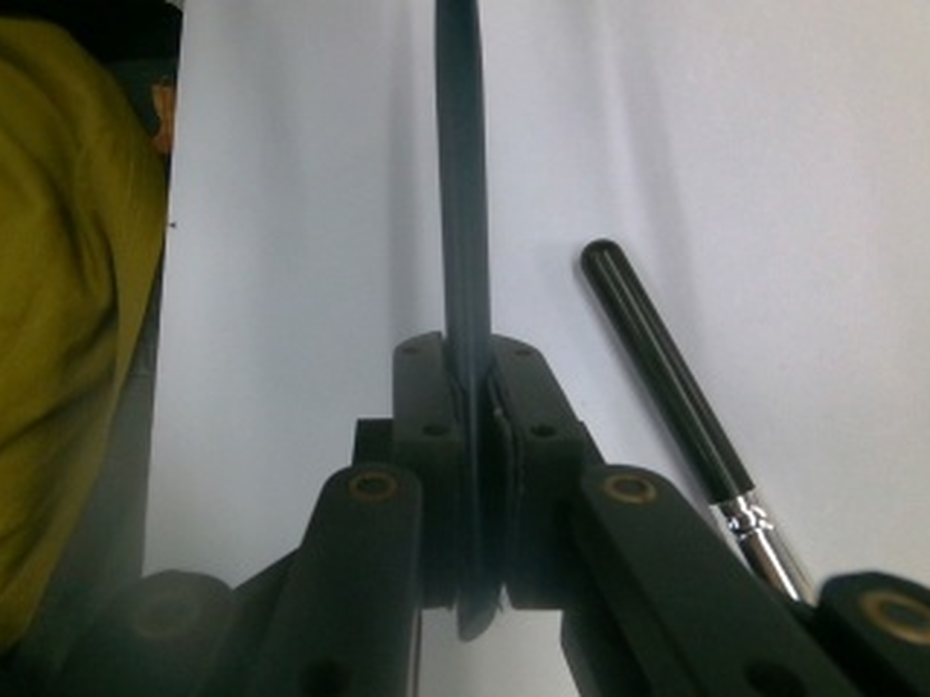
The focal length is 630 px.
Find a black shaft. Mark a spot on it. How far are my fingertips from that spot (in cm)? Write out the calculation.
Where the fingertips would meet: at (456, 383), depth ≈ 11.2 cm
Black shaft: at (675, 387), depth ≈ 16.0 cm
Ahead = object depth − fingertip depth = 16.0 − 11.2 = 4.8 cm
Right of the fingertips ≈ 6.0 cm
Down from the fingertips ≈ 0.4 cm
Distance = √(ahead² + right² + down²) = √(4.8² + 6.0² + 0.4²) = 7.7 cm
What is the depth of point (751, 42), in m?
0.180
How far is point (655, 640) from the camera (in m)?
0.052
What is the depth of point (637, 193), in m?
0.179
